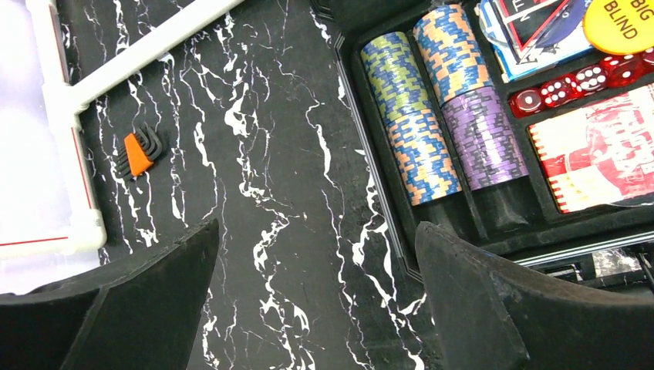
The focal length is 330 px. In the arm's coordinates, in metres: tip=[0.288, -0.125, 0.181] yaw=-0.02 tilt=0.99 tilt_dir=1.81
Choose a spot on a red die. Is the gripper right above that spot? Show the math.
Red die: at (623, 67)
Spot straight below the gripper: (384, 218)
Gap right in the image ≈ 0.165 m
Gap up in the image ≈ 0.101 m
Image right, in the arm's axes = (cos(yaw), sin(yaw)) = (cos(-0.02), sin(-0.02)) = (1.000, -0.020)
Image up, in the arm's axes = (-sin(yaw), cos(yaw)) = (0.020, 1.000)
Move = gap right × image right + gap up × image up = 0.165 × (1.000, -0.020) + 0.101 × (0.020, 1.000) = (0.167, 0.098) m
Goal = tip + move = (0.288, -0.125) + (0.167, 0.098) = (0.455, -0.027) m
Distance to move = √(0.167² + 0.098²) = 0.194 m
Lined up (within 0.02 m)? 0.194 ≥ 0.02, so no
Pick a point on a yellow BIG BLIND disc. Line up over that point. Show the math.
Yellow BIG BLIND disc: at (618, 19)
Spot straight below the gripper: (384, 218)
Gap right in the image ≈ 0.161 m
Gap up in the image ≈ 0.131 m
Image right, in the arm's axes = (cos(yaw), sin(yaw)) = (cos(-0.02), sin(-0.02)) = (1.000, -0.020)
Image up, in the arm's axes = (-sin(yaw), cos(yaw)) = (0.020, 1.000)
Move = gap right × image right + gap up × image up = 0.161 × (1.000, -0.020) + 0.131 × (0.020, 1.000) = (0.164, 0.128) m
Goal = tip + move = (0.288, -0.125) + (0.164, 0.128) = (0.452, 0.003) m
Distance to move = √(0.164² + 0.128²) = 0.208 m
Lined up to begin with (within 0.02 m)? 0.208 ≥ 0.02, so no
